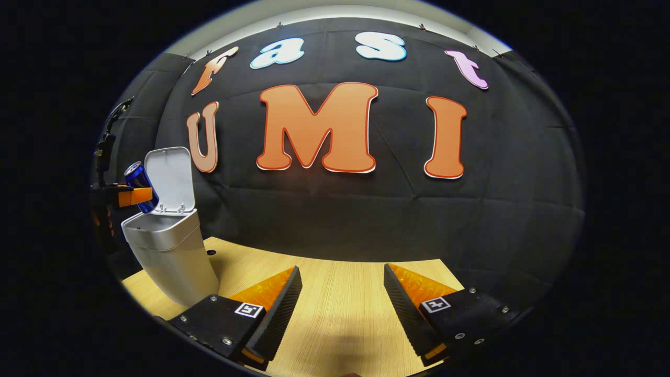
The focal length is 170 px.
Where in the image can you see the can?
(138, 178)

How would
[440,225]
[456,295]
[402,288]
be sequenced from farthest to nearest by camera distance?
1. [440,225]
2. [402,288]
3. [456,295]

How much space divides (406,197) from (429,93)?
38.0 centimetres

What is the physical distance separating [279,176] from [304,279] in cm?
37.7

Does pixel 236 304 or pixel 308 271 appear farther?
pixel 308 271

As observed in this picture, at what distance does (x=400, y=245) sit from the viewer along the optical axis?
536 millimetres

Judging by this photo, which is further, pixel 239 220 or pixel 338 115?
pixel 239 220

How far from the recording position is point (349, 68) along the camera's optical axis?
0.37 metres

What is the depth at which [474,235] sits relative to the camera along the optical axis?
1.616ft

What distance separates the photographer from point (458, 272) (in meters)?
0.55

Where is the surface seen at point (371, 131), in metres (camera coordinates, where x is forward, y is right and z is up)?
(0.416, 0.097, 0.189)

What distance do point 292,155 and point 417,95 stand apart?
428 millimetres

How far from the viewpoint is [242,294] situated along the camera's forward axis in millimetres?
84

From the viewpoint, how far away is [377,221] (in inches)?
19.96

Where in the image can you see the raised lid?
[170,178]

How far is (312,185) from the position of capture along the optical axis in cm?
48.2

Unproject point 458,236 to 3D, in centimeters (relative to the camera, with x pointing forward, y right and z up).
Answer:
(50.3, 47.6, -19.3)

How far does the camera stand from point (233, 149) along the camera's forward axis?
1.530 feet

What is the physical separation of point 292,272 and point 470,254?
2.585 feet
